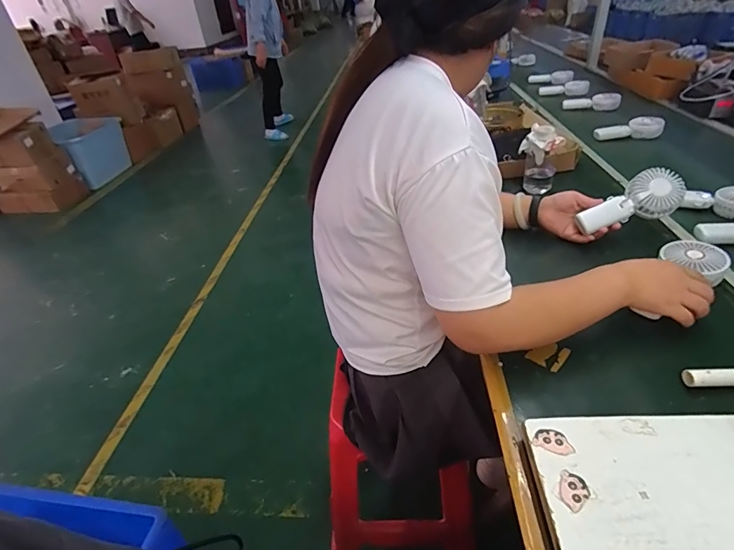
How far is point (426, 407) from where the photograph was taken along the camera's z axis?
0.69 m

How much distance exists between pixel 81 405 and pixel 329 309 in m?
1.50

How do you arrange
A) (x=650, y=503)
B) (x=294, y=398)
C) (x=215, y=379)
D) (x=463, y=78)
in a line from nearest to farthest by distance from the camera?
(x=650, y=503) < (x=463, y=78) < (x=294, y=398) < (x=215, y=379)

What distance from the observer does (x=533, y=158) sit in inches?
40.06

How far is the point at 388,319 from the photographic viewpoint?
649 millimetres

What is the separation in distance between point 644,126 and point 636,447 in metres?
1.22

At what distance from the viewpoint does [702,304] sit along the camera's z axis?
0.55 m

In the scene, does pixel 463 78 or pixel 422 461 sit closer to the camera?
pixel 463 78

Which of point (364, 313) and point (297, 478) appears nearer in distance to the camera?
point (364, 313)

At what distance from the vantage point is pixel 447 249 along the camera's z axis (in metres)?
0.50

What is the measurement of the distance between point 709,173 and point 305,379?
1.84m

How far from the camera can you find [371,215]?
1.780 ft

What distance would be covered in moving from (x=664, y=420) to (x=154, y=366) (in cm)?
179.7

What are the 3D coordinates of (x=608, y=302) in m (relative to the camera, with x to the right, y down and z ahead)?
(0.321, 0.036, 0.546)

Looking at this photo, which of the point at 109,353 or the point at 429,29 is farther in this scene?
the point at 109,353

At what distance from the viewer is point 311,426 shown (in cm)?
141.2

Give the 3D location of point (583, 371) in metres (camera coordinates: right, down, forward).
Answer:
(0.296, 0.132, 0.561)

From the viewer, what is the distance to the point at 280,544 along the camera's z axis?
1120 millimetres

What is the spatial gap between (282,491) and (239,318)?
38.11 inches

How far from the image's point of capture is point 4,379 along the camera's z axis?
1.84 metres

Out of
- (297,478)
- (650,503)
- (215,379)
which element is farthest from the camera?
(215,379)

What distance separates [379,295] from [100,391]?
159.0 cm

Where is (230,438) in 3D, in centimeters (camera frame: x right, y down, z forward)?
(-47.9, 57.5, 144.5)
